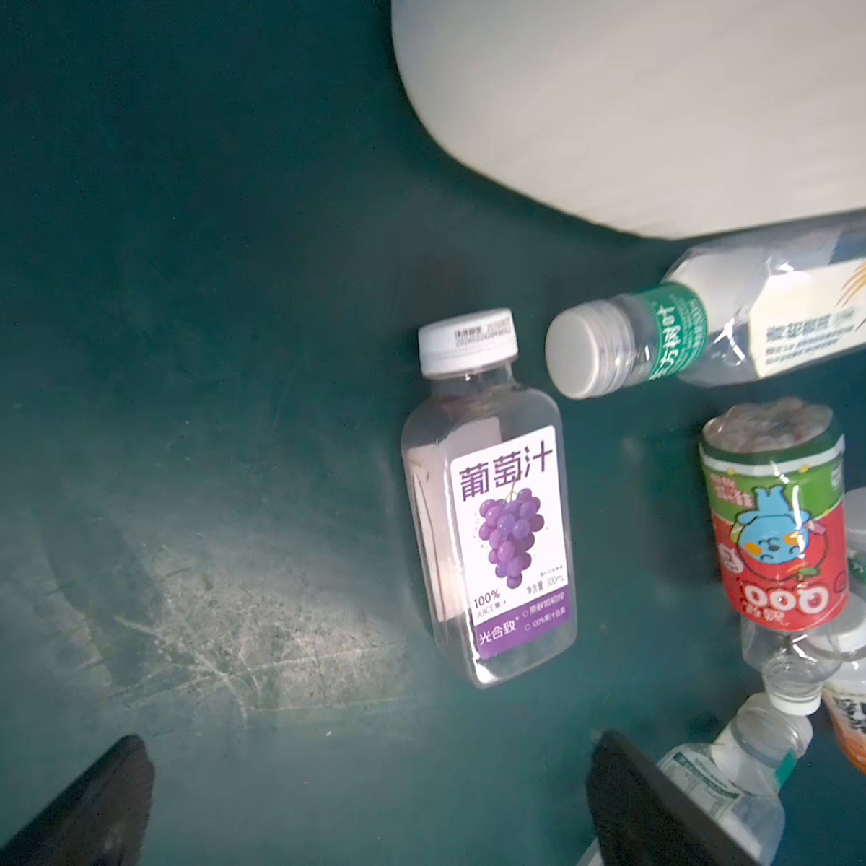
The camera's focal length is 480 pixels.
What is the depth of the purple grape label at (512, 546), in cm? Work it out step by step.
Actual size ≈ 9.0 cm
Edge pixels: (501, 443), (524, 642)
Size in the image = √((524 − 501)² + (642 − 443)²) = 200 px
Distance = focal length × actual size / size in the image = 480 × 9.0 / 200 = 21.6 cm
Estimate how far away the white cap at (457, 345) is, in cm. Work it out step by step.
Actual size ≈ 3.9 cm
Edge pixels: (419, 353), (515, 334)
Size in the image = √((515 − 419)² + (353 − 334)²) = 98 px
Distance = focal length × actual size / size in the image = 480 × 3.9 / 98 = 19.1 cm
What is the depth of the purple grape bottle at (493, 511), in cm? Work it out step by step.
Actual size ≈ 15.4 cm
Edge pixels: (460, 317), (521, 672)
Size in the image = √((521 − 460)² + (672 − 317)²) = 360 px
Distance = focal length × actual size / size in the image = 480 × 15.4 / 360 = 20.5 cm
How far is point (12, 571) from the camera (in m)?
0.185
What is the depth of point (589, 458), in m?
0.270
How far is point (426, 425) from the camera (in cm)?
20.6
